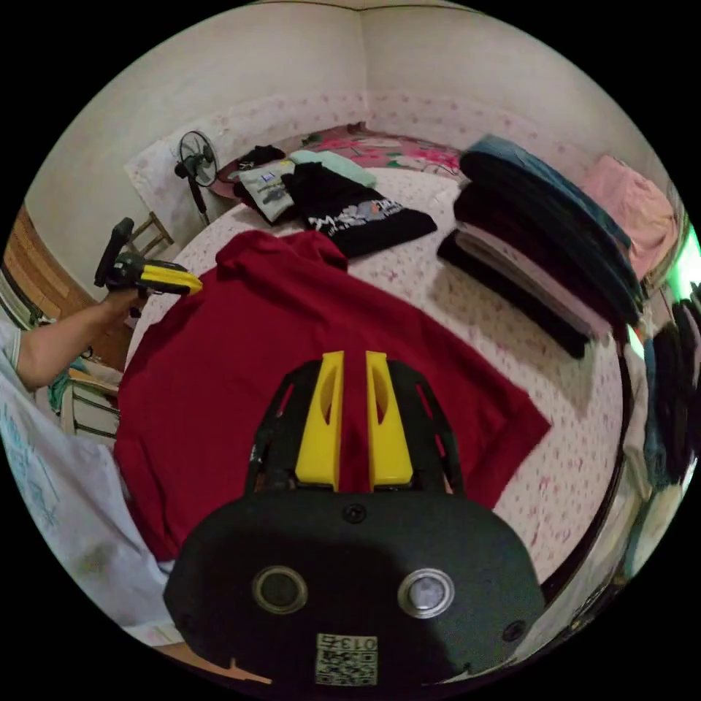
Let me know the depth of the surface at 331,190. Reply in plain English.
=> The range from the camera to the surface at 331,190 is 41.0 centimetres.
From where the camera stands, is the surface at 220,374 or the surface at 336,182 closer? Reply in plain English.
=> Comparing the surface at 220,374 and the surface at 336,182, the smaller distance from the camera belongs to the surface at 220,374.
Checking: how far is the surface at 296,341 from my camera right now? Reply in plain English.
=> The surface at 296,341 sits 29.8 centimetres from the camera.
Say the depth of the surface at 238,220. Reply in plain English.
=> The photo places the surface at 238,220 at a depth of 51.2 centimetres.
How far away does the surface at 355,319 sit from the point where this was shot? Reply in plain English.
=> Along the camera's viewing axis, the surface at 355,319 is 30.5 centimetres out.
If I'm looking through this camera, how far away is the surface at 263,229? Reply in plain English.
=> The estimated depth of the surface at 263,229 from the camera is 45.7 centimetres.
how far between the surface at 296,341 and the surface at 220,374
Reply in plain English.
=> The surface at 296,341 and the surface at 220,374 sit about 13.8 centimetres from each other.
